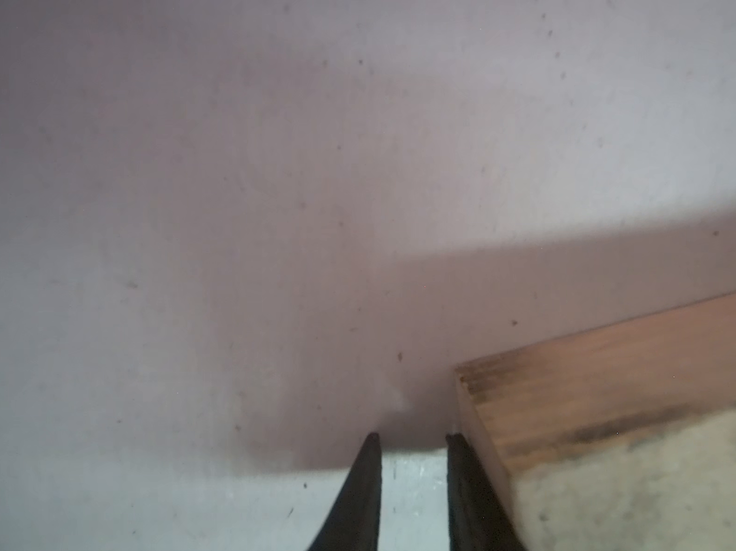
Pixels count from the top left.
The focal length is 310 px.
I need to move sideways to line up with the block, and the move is 5.6 centimeters right.
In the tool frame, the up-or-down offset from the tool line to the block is 3.4 centimeters up.
